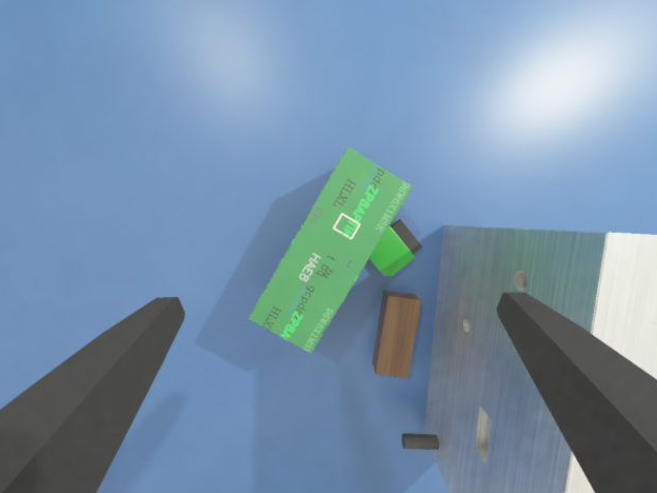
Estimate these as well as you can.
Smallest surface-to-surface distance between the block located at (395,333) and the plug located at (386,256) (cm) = 1.4
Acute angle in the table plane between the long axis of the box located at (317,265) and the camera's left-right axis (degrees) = 59
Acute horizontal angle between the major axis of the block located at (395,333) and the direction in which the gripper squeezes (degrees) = 81
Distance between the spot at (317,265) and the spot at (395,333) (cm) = 9.9
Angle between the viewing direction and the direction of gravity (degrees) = 6
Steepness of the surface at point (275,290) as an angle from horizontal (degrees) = 0
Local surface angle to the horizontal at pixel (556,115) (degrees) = 0
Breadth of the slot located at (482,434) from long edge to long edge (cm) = 1.4
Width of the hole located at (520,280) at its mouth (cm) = 1.1
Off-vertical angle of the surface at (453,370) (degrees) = 0
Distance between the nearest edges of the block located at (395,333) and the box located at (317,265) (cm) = 3.7
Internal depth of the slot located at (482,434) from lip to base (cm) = 0.6
